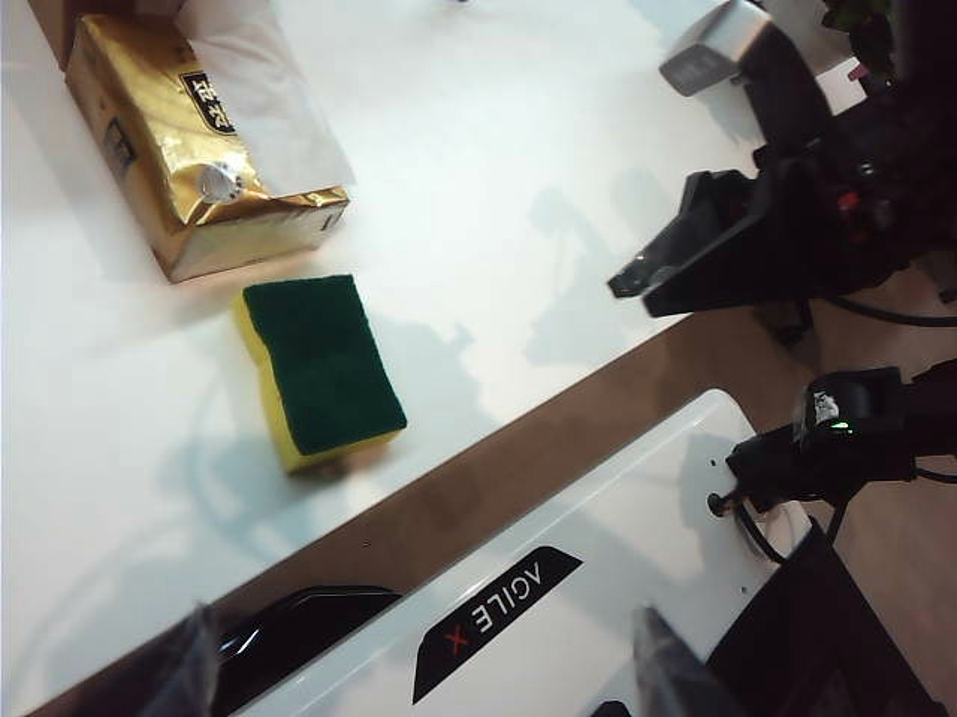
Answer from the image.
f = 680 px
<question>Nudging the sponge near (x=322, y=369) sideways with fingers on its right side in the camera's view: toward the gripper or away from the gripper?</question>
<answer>Away from the gripper.</answer>
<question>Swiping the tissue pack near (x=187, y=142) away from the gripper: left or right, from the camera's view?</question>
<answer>Left.</answer>
